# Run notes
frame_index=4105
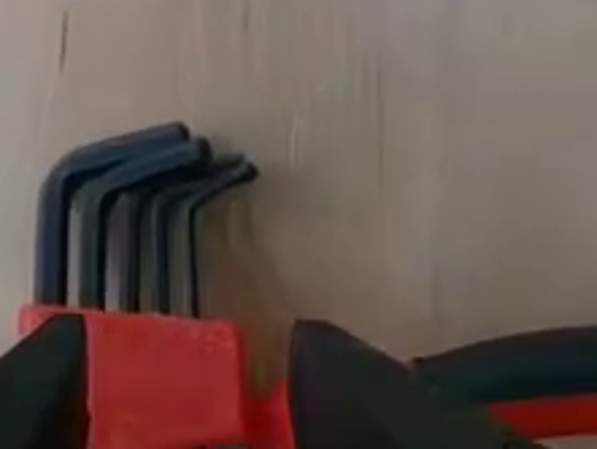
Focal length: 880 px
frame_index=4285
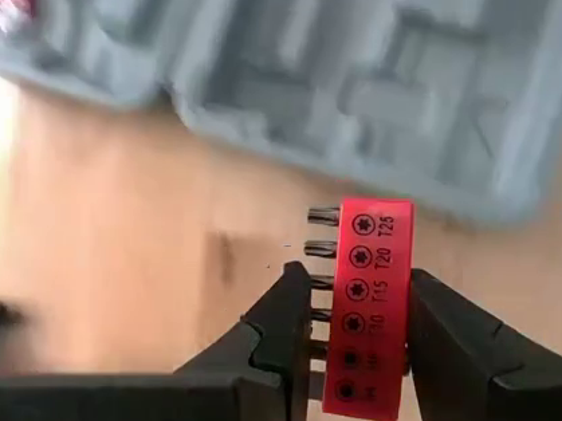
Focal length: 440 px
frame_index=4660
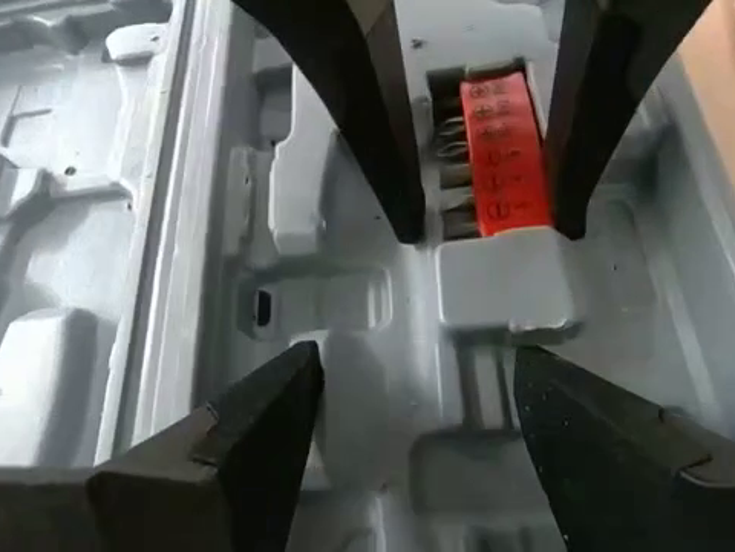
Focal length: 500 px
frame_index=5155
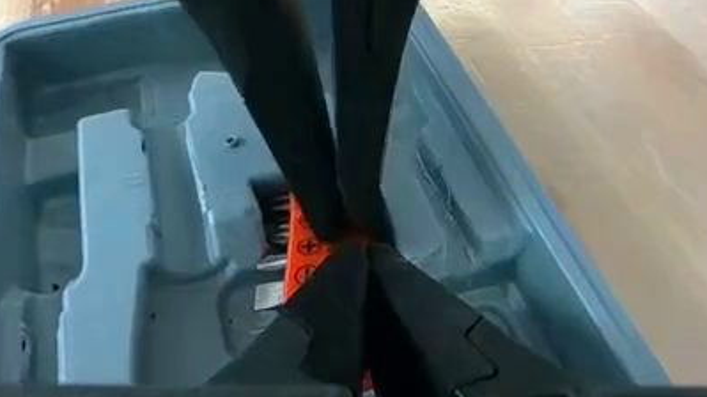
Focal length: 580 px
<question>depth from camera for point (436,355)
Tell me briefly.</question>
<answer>Approximately 0.066 m.</answer>
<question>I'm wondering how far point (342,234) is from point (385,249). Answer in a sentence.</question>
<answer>I get 0.018 m.</answer>
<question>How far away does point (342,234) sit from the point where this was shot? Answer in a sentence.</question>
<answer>That's 0.118 m.</answer>
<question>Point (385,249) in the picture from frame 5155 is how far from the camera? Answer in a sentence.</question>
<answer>It's 0.102 m away.</answer>
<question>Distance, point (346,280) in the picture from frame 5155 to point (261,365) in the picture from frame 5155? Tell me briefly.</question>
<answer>Looks like 0.027 m.</answer>
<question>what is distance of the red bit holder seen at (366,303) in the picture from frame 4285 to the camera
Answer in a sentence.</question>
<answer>I'd say 0.093 m.</answer>
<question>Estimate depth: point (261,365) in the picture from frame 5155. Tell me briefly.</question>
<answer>Somewhere near 0.062 m.</answer>
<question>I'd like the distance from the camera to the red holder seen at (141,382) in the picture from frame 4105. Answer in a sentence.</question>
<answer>It's 0.128 m away.</answer>
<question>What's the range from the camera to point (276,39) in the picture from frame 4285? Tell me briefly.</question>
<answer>About 0.167 m from the camera.</answer>
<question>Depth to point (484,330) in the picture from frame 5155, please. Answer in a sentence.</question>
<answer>I'd estimate 0.072 m.</answer>
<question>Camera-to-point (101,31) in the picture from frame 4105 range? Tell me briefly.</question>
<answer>Close to 0.145 m.</answer>
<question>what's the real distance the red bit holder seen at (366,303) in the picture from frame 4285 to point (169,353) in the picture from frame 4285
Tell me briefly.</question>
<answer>Around 0.109 m, point to point.</answer>
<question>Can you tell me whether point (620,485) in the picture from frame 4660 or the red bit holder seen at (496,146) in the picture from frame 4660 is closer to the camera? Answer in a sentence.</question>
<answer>It's point (620,485) in the picture from frame 4660.</answer>
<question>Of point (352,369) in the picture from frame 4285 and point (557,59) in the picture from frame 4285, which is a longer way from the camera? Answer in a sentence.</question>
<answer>It would be point (557,59) in the picture from frame 4285.</answer>
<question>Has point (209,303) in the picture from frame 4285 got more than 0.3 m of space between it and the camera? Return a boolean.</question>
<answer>false</answer>
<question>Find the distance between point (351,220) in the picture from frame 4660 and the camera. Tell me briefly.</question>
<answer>Roughly 0.124 m.</answer>
